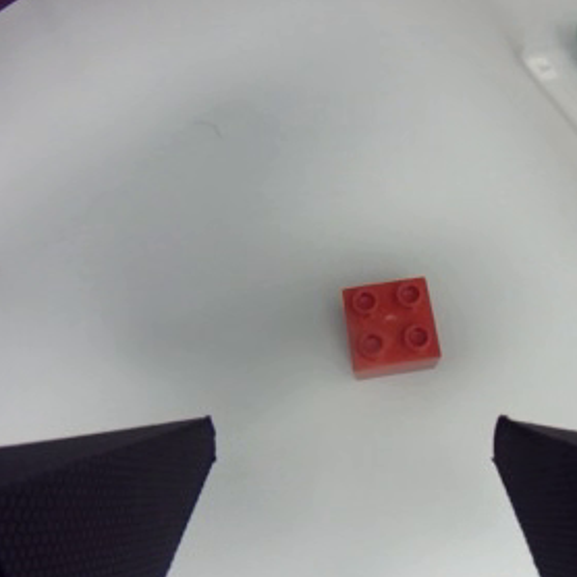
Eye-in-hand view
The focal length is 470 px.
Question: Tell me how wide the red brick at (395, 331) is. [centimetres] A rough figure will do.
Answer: approximately 3 centimetres

